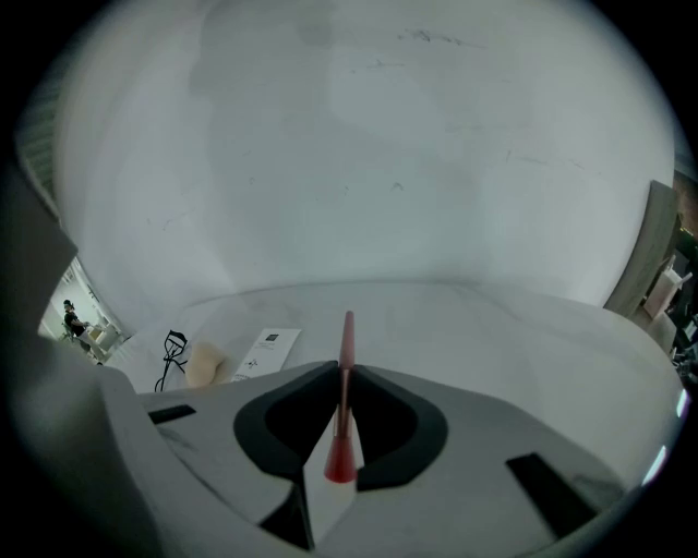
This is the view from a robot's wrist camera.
Operator: Find the depth of the spot at pixel (497, 245). Report lengths in millimeters. No need to be exact. Number only.
Robot: 185
Operator: Does the spot at pixel (419, 376) lie farther from the camera than the spot at pixel (290, 335)?
Robot: no
Operator: What distance is the spot at pixel (252, 276) from the camera at? Report lengths in millimeters. No need to be exact. Number only.
Robot: 257
Operator: From where this photo was taken, how far away is the spot at pixel (366, 207)? Report lengths in millimeters. No need to be exact. Number only.
Robot: 186
Operator: the depth at the spot at pixel (429, 246)? Report lengths in millimeters. No need to be exact. Number only.
Robot: 201
Operator: need distance the spot at pixel (429, 246) to the spot at pixel (497, 245)
Report lengths in millimeters. No need to be exact. Number only.
Robot: 108
Operator: Compute the depth of the spot at pixel (203, 292) in camera coordinates. Report lengths in millimeters. No need to be exact. Number only.
Robot: 295
Operator: Tell me how far it is between the spot at pixel (203, 292) and the spot at pixel (290, 335). Report lengths in millimeters. No need to be exact. Number only.
Robot: 280
